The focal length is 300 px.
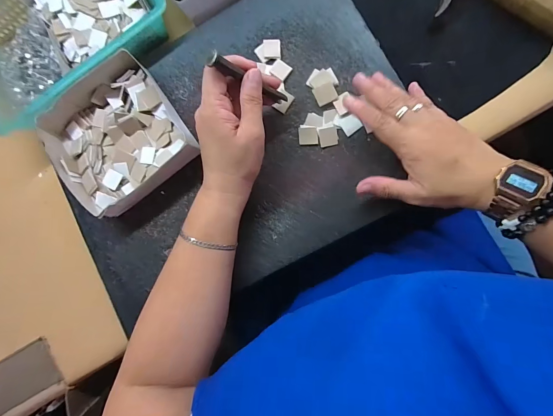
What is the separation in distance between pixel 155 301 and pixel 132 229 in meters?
0.104

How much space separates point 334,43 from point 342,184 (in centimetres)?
15.8

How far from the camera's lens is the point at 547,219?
0.235 metres

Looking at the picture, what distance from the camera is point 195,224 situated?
29.4 centimetres

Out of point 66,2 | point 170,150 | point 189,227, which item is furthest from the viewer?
point 66,2

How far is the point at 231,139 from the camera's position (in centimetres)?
26.7

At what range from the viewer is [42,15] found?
1.210 feet

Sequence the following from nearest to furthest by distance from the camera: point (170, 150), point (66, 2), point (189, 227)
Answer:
point (189, 227) → point (170, 150) → point (66, 2)

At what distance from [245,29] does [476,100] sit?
274 mm

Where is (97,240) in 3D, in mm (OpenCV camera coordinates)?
(-215, 39, 363)

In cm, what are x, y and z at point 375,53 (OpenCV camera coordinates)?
(10.8, -16.8, 32.3)

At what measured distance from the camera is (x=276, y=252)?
0.330m

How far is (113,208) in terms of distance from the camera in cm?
32.5

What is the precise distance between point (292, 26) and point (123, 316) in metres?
0.385

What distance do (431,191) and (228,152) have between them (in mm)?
190

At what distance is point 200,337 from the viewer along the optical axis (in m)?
0.285

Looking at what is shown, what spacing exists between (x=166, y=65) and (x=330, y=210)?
0.261 meters

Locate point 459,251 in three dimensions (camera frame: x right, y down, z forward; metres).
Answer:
(0.231, 0.055, 0.370)

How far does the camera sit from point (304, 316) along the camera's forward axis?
0.255 metres

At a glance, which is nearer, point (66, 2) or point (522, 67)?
point (522, 67)

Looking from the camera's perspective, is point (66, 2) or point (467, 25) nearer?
point (467, 25)

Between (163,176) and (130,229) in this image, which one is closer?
(163,176)

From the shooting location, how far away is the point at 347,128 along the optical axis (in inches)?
12.67
